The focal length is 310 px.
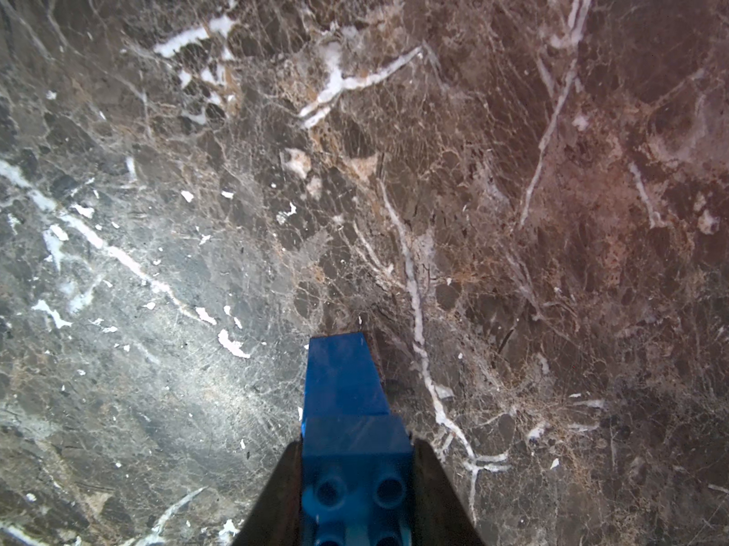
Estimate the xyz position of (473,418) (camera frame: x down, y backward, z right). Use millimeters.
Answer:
(91, -204, 72)

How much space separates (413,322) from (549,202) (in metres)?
0.104

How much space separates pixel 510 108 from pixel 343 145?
0.310 feet

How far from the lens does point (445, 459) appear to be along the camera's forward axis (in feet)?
0.678

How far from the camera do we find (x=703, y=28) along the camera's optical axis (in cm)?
18.2

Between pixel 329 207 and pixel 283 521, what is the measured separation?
0.133 meters

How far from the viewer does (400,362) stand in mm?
190

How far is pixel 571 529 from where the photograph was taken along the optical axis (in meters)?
0.233

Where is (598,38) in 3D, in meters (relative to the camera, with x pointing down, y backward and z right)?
(-0.119, -0.174, 0.127)

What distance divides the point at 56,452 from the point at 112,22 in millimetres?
217

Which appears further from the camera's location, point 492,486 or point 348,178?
point 492,486

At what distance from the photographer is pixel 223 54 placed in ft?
0.488

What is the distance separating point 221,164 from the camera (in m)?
0.157

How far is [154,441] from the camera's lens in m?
0.176

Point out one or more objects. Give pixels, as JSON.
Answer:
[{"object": "lego", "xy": [349, 378]}]

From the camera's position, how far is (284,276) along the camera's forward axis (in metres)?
0.171

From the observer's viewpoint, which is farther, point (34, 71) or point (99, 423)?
point (99, 423)

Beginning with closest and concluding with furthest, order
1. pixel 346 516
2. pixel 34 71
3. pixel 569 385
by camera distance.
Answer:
1. pixel 346 516
2. pixel 34 71
3. pixel 569 385
